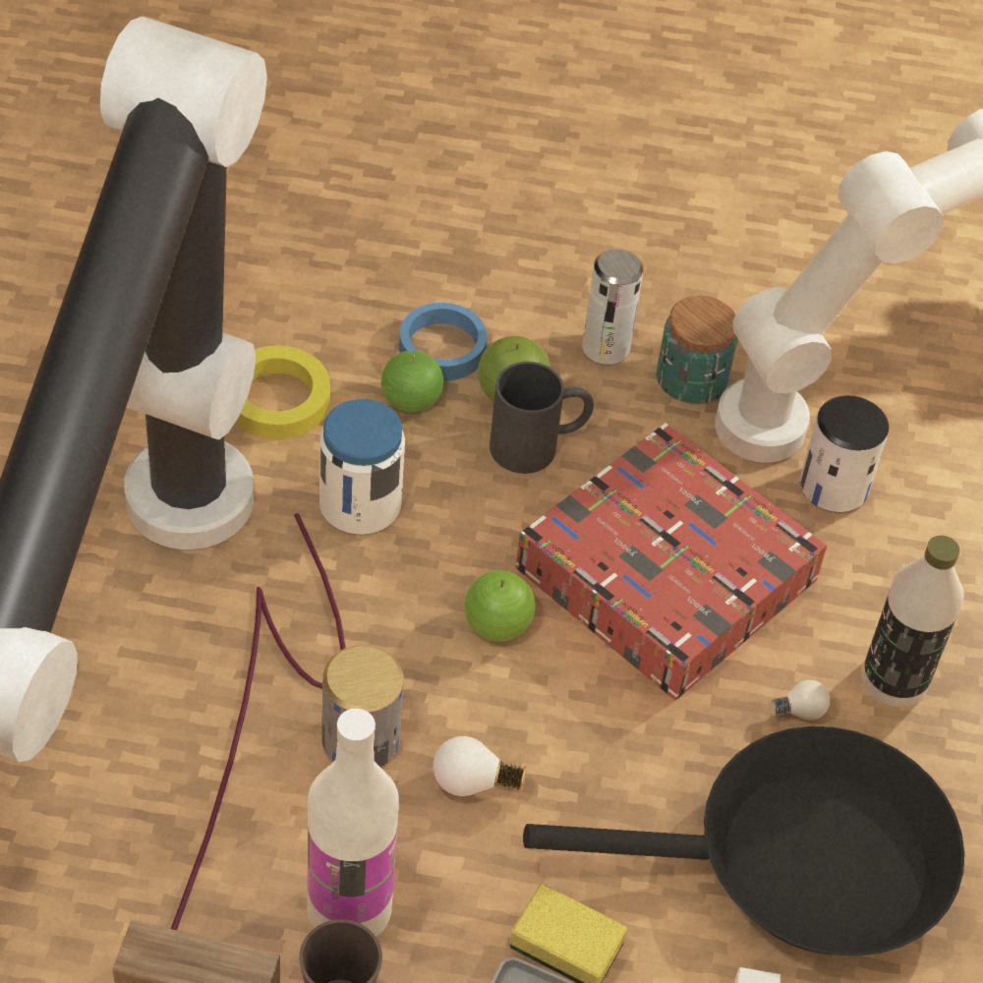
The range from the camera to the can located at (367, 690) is 1.99 m.
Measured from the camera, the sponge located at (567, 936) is 1.93 m away.
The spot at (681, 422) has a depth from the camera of 2.37 m.
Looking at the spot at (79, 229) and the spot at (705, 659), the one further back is the spot at (79, 229).
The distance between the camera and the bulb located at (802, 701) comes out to 2.11 m.
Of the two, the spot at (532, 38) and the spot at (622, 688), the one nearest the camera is the spot at (622, 688).
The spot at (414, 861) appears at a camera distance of 2.01 m.
